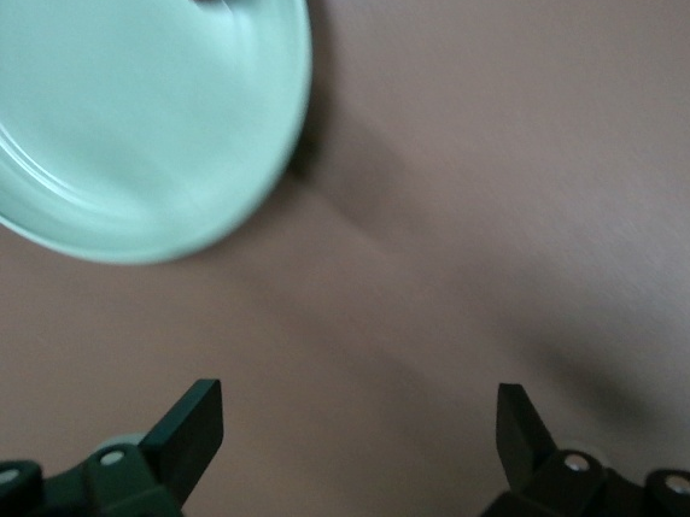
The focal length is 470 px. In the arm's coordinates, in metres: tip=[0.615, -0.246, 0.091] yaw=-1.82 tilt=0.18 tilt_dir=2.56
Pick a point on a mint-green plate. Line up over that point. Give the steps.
Mint-green plate: at (153, 101)
Where the gripper would land: (380, 304)
Offset right in the picture ≈ -0.107 m
Offset up in the picture ≈ 0.108 m
Picture right, in the arm's axes = (cos(yaw), sin(yaw)) = (cos(-1.82), sin(-1.82)) = (-0.247, -0.969)
Picture up, in the arm's axes = (-sin(yaw), cos(yaw)) = (0.969, -0.247)
Move = offset right × picture right + offset up × picture up = -0.107 × (-0.247, -0.969) + 0.108 × (0.969, -0.247) = (0.131, 0.077) m
Target = tip + move = (0.615, -0.246) + (0.131, 0.077) = (0.746, -0.169) m
Length of the move = √(0.131² + 0.077²) = 0.152 m
Lined up already (within 0.02 m)? 0.152 ≥ 0.02, so no
